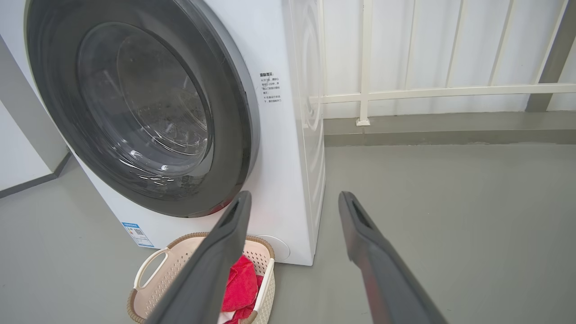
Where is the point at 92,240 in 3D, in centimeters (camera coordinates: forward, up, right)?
(89.8, -24.8, -80.0)

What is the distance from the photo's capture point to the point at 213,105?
1.202ft

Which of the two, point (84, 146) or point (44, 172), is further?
point (44, 172)

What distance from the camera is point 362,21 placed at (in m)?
1.075

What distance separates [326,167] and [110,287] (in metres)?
0.964

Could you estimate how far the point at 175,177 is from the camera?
516 mm

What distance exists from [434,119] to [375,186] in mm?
668

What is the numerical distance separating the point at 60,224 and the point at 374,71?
177.3 centimetres

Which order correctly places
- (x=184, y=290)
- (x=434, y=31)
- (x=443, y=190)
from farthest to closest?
(x=434, y=31)
(x=443, y=190)
(x=184, y=290)

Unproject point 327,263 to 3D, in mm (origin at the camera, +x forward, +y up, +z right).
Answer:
(648, -244, 121)

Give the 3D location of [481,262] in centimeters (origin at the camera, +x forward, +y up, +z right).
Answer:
(57.8, -22.2, 53.1)

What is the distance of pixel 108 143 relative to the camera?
0.525 meters

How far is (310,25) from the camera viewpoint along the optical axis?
52.5cm

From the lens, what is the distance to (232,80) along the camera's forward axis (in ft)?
1.068

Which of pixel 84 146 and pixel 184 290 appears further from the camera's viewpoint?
pixel 84 146

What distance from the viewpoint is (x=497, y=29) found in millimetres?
957

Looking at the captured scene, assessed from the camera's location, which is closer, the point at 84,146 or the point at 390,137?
the point at 84,146

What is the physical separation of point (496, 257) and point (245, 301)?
67.9 centimetres

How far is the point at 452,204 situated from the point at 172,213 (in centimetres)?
90.8

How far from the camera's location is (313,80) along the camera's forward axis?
0.584m

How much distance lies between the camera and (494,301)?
0.491 metres

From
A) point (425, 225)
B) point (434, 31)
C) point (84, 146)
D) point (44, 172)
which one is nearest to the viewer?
point (84, 146)

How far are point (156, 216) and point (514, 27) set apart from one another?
65.60 inches
